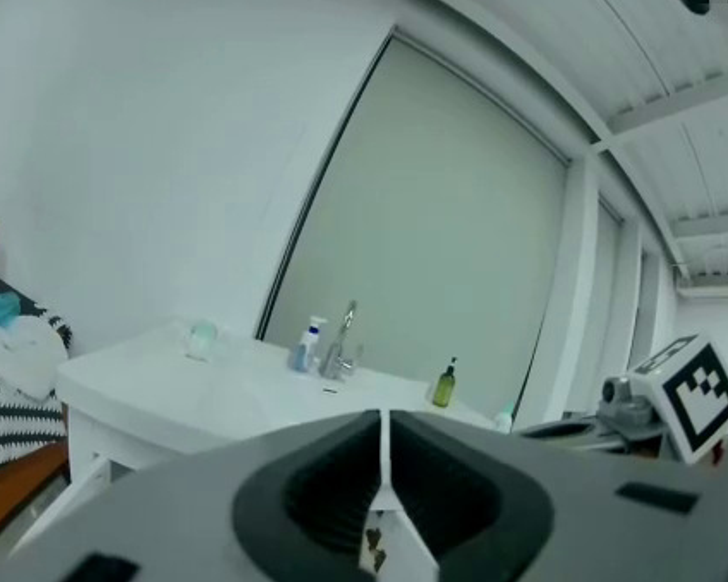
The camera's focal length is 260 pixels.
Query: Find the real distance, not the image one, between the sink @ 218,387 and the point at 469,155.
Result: 146.7 centimeters
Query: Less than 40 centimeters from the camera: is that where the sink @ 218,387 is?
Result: No.
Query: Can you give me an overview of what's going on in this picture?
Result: A gripper is in the foreground, facing a white washbasin counter with a faucet and several bottles on it. Behind the counter are a white wall and a large pale panel with a dark edge. On the left there is some black-and-white patterned fabric, and a white block with a black-and-white square marker is on the right.
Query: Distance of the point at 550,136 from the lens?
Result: Roughly 138.5 centimeters from the viewpoint.
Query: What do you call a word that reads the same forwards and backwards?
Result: It is called a palindrome.
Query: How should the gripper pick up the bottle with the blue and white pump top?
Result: Grip its body gently, avoiding the pump.
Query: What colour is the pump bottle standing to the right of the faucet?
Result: It is green with a dark pump top.
